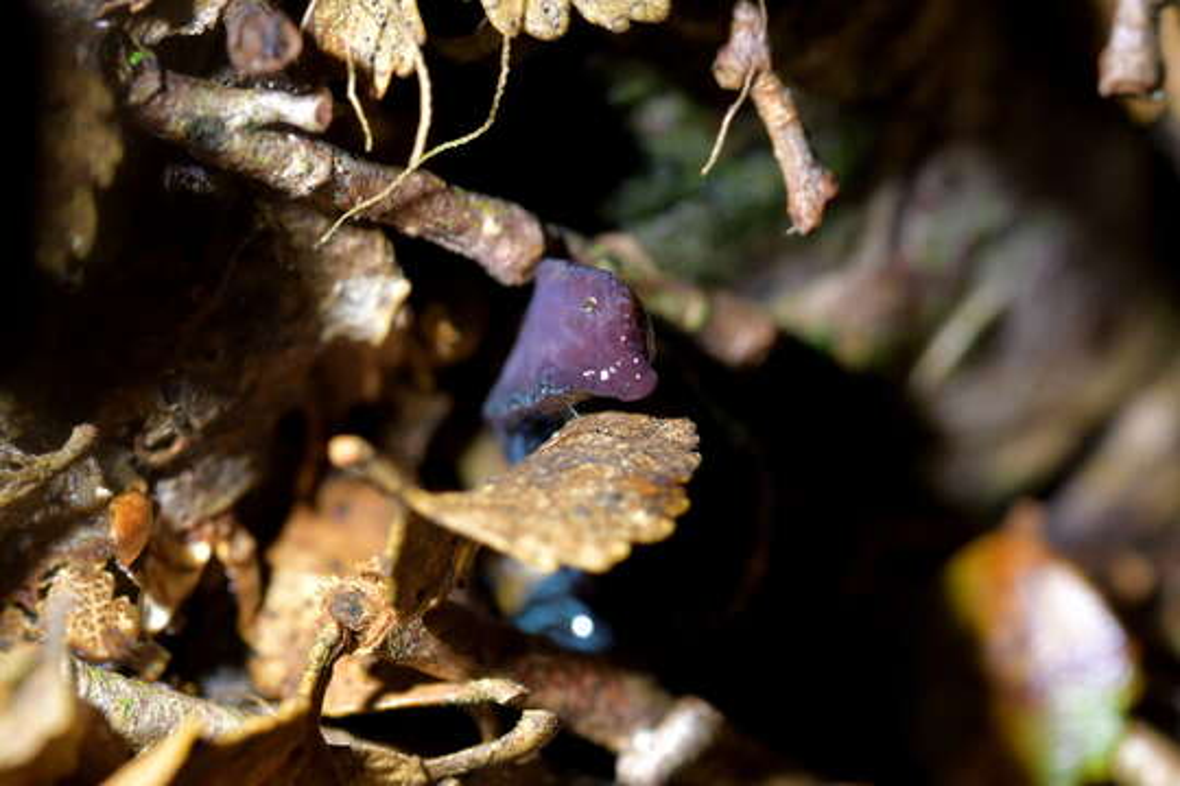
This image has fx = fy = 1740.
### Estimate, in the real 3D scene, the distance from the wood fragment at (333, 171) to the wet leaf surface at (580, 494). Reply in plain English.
Somewhere around 1.9 cm.

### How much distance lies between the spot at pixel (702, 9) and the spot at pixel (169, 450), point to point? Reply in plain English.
I'd say 3.2 cm.

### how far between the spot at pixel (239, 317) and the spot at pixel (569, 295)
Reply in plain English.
Close to 1.5 cm.

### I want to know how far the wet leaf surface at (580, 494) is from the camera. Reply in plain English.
Somewhere near 6.4 cm.

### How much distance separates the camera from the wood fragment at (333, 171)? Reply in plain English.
7.3 cm.

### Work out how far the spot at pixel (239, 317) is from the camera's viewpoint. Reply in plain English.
7.7 cm from the camera.

